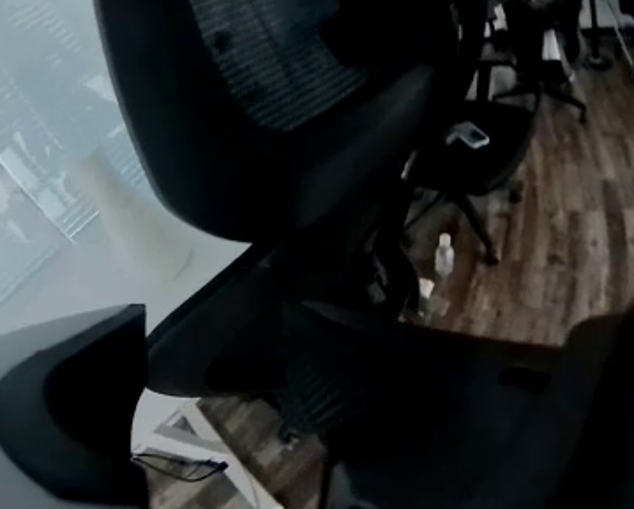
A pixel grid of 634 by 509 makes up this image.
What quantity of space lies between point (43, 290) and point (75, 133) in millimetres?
456

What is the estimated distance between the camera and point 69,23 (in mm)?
300

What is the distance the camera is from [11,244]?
38.9 centimetres

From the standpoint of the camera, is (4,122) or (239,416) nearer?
(4,122)

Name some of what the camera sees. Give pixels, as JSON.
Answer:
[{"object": "backrest", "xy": [264, 2]}]

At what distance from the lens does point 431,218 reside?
1.373 meters

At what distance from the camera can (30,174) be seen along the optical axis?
1.236 feet

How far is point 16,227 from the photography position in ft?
1.274

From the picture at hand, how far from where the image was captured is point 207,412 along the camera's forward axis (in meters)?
1.079

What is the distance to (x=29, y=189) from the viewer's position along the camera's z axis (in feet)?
1.267

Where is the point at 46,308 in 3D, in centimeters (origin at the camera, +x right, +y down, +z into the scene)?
(-71.2, 20.9, 50.6)

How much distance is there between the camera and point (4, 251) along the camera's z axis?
378mm

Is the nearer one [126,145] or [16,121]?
[16,121]

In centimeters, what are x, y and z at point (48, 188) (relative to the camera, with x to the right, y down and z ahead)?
(-65.5, -13.0, 42.5)

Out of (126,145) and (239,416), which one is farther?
(239,416)

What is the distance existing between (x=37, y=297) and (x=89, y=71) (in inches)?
25.94

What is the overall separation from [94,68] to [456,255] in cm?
152.0

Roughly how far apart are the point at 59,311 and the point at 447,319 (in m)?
1.329
